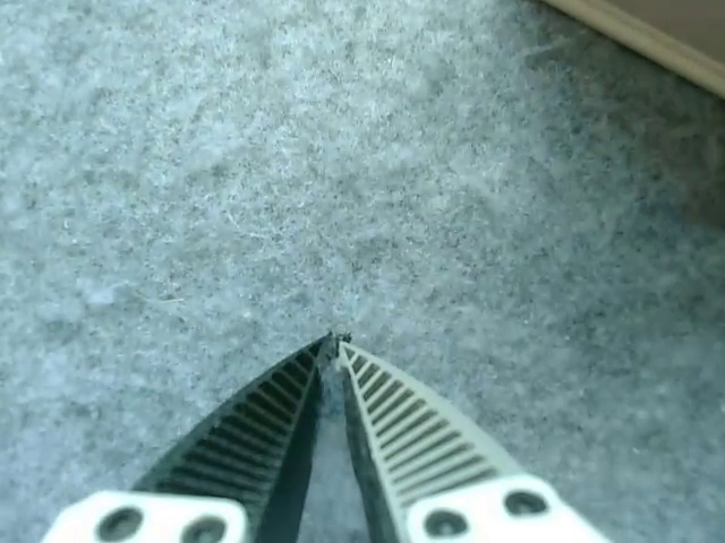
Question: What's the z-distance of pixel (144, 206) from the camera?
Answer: Pixel (144, 206) sits about 14.6 cm away.

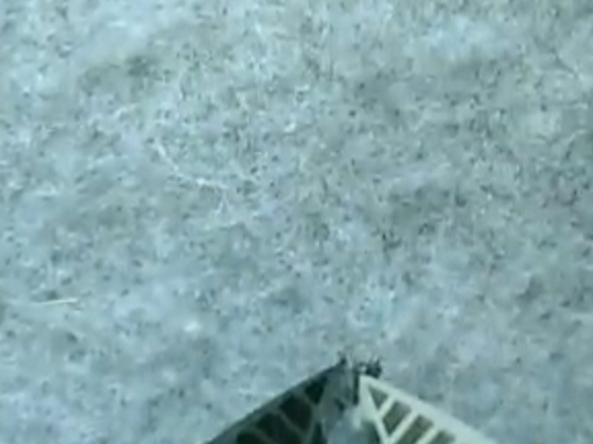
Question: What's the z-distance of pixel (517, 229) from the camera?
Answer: Pixel (517, 229) sits about 13.7 cm away.

